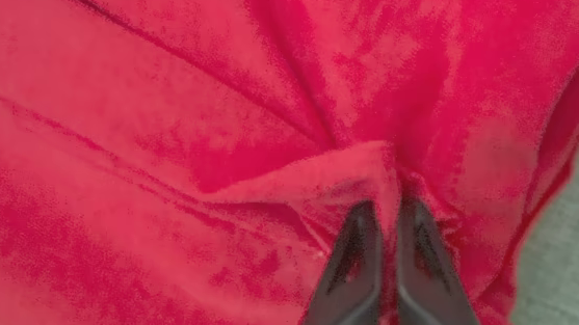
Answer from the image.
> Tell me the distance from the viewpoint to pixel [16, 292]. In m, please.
About 0.123 metres from the camera.
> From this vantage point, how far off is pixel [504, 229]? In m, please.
That's 0.086 metres.
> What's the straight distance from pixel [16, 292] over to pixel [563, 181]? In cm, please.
Somewhere around 12.0 centimetres.
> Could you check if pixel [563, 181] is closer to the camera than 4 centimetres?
No.
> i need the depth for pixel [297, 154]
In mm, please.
It's roughly 99 millimetres from the lens.
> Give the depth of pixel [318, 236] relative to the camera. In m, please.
Depth: 0.096 metres.
